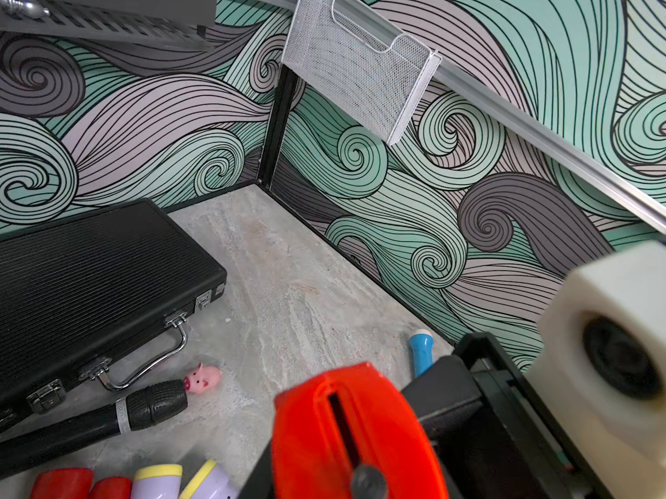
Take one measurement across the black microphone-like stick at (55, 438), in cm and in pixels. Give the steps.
True size ~ 3.3 cm
Endpoints: (50, 425), (62, 456)
Size in pixels = sqrt((62 - 50)**2 + (456 - 425)**2) = 33 px
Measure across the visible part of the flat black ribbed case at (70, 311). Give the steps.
True size ~ 21.0 cm
Endpoints: (17, 231), (106, 365)
Size in pixels = sqrt((106 - 17)**2 + (365 - 231)**2) = 161 px
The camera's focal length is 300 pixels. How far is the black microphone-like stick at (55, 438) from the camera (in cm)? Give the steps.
Depth = focal length * true size / size in pixels = 300 * 3.3 / 33 = 30.0 cm
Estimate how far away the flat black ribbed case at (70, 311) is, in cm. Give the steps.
Depth = focal length * true size / size in pixels = 300 * 21.0 / 161 = 39.1 cm
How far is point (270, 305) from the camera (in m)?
0.56
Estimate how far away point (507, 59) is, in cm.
50.1
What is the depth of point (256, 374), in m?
0.47
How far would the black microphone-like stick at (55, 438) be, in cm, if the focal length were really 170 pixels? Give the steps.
Depth = focal length * true size / size in pixels = 170 * 3.3 / 33 = 17.0 cm
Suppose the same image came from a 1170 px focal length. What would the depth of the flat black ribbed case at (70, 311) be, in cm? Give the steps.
Depth = focal length * true size / size in pixels = 1170 * 21.0 / 161 = 152.6 cm
